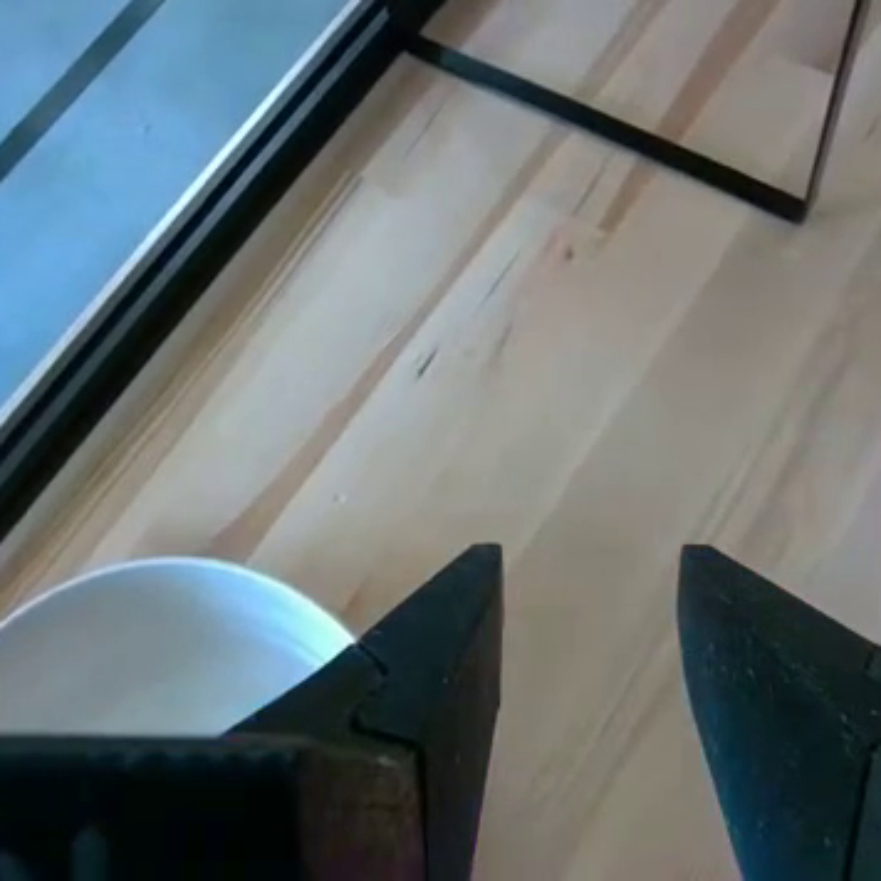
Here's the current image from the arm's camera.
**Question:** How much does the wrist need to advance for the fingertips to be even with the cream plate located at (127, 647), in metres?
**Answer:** Roughly 0.162 m

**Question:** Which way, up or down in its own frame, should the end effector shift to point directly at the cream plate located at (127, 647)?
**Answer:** Down

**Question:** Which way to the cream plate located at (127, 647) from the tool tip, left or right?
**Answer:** Left

